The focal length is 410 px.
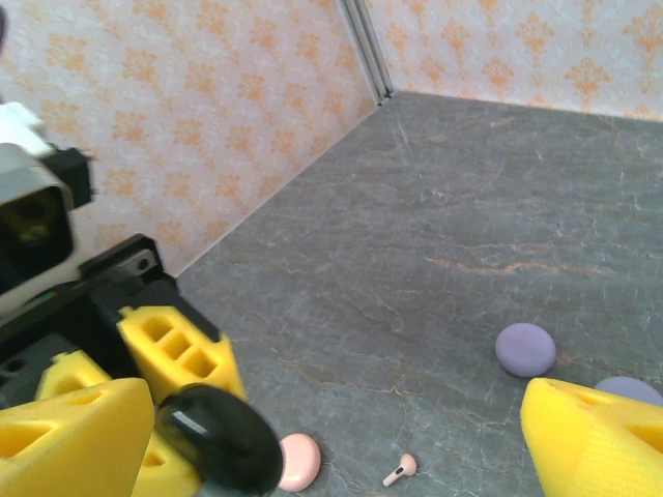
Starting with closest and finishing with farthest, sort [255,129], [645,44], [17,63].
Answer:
[645,44]
[17,63]
[255,129]

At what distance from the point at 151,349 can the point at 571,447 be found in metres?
0.14

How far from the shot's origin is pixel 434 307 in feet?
1.46

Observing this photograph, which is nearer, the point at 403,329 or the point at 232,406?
the point at 232,406

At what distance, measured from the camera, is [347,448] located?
0.38 metres

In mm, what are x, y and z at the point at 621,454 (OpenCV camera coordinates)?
(45, 33, 63)

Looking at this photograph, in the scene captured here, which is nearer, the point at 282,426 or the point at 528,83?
the point at 282,426

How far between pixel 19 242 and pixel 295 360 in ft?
1.23

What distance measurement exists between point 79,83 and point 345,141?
44.2cm

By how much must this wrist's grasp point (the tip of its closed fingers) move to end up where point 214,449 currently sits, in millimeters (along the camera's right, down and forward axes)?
(-38, 28, 31)

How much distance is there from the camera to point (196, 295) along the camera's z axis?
0.64 meters

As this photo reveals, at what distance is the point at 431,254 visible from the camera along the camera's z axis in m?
0.50

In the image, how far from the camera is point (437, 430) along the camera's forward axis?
1.165 feet

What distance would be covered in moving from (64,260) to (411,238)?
0.43 meters

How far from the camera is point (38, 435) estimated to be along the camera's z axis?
70 mm

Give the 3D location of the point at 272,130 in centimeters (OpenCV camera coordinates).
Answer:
(-12.4, -22.5, 79.9)

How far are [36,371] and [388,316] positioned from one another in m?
0.36

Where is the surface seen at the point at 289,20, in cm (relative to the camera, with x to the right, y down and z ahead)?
(-8.4, -41.2, 73.7)

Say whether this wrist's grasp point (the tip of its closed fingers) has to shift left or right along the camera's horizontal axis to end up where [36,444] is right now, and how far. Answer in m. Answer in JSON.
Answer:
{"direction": "left", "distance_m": 0.047}

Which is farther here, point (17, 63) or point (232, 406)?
point (17, 63)

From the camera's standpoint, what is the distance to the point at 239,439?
12.6 cm

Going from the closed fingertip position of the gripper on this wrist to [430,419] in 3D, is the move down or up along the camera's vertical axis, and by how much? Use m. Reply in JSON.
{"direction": "down", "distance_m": 0.123}

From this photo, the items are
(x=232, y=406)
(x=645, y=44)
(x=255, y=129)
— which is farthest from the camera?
(x=255, y=129)

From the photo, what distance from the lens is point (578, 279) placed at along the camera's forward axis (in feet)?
1.30

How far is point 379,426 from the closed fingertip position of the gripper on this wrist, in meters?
0.32

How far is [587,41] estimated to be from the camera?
52.1cm

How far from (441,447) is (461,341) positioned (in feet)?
0.34
